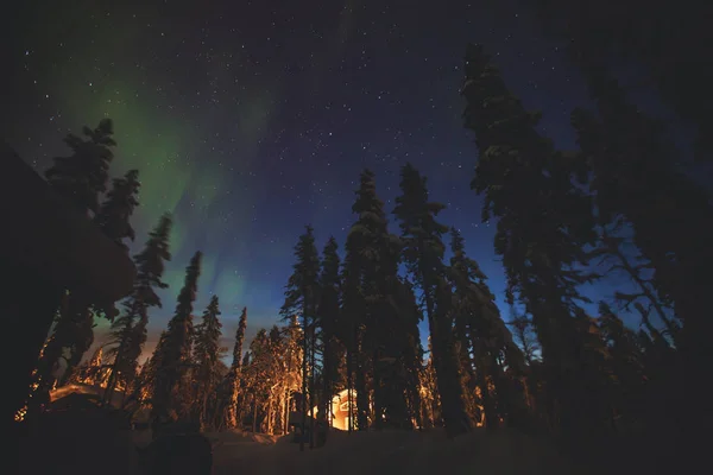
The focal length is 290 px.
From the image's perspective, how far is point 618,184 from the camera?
11047mm

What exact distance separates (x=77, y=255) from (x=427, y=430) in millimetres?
16850

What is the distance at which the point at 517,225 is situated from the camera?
895 centimetres

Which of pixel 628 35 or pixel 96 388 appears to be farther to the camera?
pixel 96 388

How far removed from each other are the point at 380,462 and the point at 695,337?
25.0ft

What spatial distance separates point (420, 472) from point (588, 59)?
29.9ft

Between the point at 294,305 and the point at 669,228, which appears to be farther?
the point at 294,305

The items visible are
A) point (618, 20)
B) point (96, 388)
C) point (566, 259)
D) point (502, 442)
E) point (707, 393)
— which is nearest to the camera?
point (618, 20)

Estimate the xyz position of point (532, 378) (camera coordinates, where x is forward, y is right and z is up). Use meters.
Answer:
(7.59, 4.62, -3.69)

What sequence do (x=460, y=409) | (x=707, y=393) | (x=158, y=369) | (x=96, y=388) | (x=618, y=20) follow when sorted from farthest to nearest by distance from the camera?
(x=158, y=369) > (x=96, y=388) > (x=460, y=409) > (x=707, y=393) > (x=618, y=20)

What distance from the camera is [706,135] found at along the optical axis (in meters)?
3.84

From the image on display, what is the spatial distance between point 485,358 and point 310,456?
10.9 metres

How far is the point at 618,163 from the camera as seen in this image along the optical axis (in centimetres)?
1211

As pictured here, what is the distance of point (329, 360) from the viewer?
24.4 metres

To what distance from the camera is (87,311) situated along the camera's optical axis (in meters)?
17.0

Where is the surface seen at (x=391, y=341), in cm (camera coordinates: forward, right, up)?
(1691, 205, -607)

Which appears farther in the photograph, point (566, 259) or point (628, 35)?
point (566, 259)

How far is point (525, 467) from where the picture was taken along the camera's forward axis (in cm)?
562

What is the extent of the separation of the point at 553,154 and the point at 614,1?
623 centimetres

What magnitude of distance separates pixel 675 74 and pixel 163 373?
34494mm

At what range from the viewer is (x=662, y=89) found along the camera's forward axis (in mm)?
3908

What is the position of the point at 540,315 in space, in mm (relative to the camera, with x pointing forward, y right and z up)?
(7801, 4942, -2095)

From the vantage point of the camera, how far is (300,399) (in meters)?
39.9
